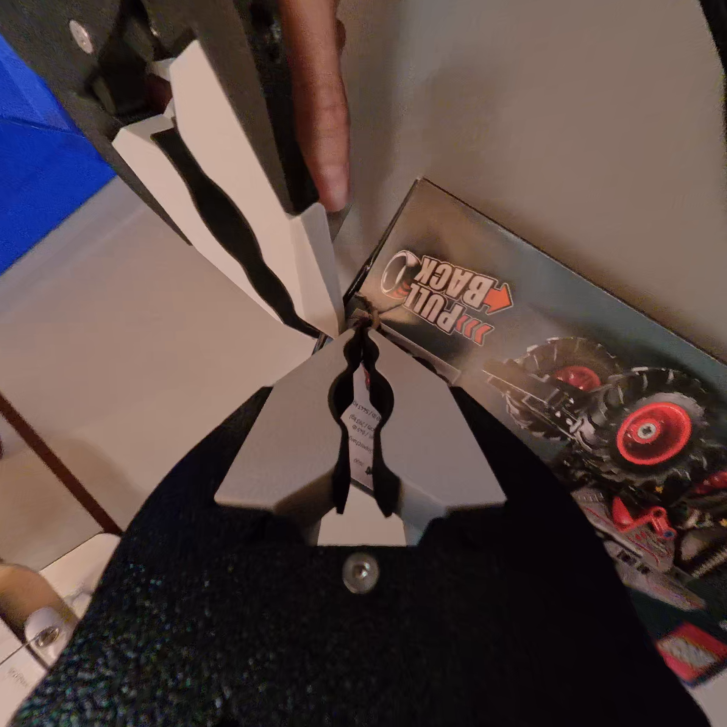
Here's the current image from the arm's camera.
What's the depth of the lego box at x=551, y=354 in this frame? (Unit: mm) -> About 134 mm.
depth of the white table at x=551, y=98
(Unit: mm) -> About 180 mm.
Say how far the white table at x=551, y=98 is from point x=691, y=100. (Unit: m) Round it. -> About 0.08 m.
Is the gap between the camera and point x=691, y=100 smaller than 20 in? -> Yes.
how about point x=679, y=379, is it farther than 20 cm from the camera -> No.
